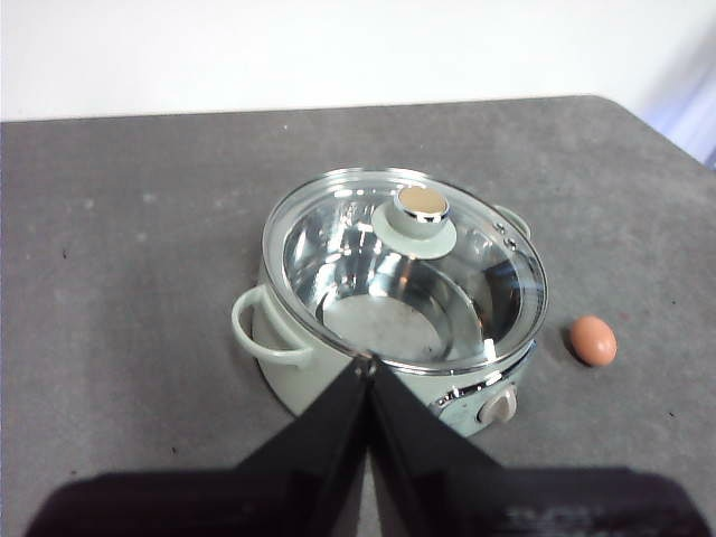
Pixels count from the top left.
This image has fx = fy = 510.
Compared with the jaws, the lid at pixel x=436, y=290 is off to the right.
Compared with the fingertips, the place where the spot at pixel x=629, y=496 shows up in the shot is lower.
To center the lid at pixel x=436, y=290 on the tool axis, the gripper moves 71 mm to the right and 127 mm down.
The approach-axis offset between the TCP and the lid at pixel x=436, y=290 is 358 mm.
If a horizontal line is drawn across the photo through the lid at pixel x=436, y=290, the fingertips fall below it.
